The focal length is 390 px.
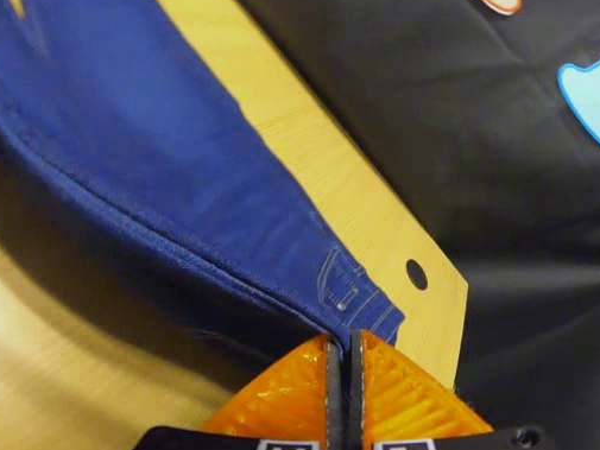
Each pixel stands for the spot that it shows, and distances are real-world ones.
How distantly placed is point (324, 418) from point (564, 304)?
2.526 feet

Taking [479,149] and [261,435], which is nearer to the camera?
[261,435]

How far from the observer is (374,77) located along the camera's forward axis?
52.3 centimetres

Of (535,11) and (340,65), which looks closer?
(535,11)

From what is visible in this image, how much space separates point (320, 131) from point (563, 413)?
2.533ft

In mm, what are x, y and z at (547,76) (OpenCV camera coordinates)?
(351, -231, 413)

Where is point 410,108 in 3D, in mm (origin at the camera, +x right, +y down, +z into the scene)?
(167, -199, 529)

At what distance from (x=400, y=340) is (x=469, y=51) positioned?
17.77 inches

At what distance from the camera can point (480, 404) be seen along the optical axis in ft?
2.267

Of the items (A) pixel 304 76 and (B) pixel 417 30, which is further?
(A) pixel 304 76

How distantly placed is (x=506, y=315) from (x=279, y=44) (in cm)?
75.2

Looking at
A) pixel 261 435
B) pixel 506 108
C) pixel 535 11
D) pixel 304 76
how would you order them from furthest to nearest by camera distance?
pixel 304 76, pixel 506 108, pixel 535 11, pixel 261 435

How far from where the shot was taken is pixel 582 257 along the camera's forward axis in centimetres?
56.9

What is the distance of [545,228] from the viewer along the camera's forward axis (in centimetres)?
56.3

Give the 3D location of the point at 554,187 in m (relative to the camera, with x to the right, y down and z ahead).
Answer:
(0.409, -0.057, 0.508)

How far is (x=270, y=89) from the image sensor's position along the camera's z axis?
48.6cm

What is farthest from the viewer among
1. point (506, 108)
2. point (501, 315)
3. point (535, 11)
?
point (501, 315)

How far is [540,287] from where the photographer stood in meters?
0.635

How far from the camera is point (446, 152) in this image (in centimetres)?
54.9

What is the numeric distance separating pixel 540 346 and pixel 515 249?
0.292m

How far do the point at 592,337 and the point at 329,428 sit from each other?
797 mm

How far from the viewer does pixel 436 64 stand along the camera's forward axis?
1.547 ft

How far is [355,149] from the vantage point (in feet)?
1.955
